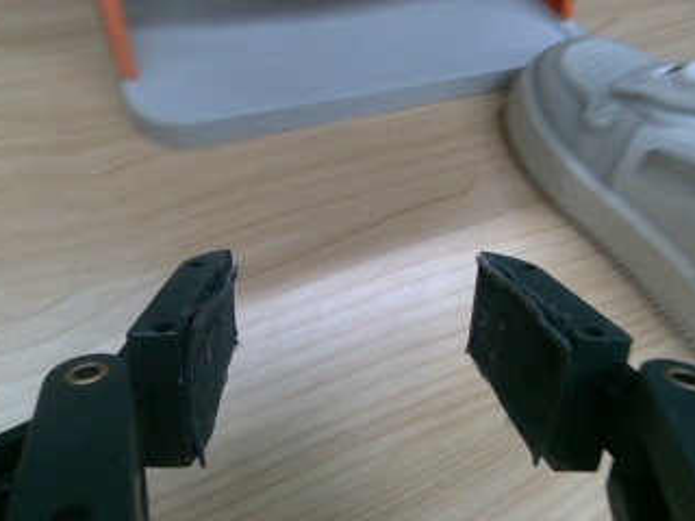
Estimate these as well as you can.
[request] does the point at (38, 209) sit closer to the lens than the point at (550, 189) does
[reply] Yes
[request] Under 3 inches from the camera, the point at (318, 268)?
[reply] No
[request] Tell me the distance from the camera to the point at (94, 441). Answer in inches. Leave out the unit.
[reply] 2.0
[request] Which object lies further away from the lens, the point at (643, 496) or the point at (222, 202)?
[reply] point at (222, 202)
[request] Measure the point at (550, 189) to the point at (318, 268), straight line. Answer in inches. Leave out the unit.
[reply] 4.2
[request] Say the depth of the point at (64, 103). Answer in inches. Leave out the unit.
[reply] 7.2
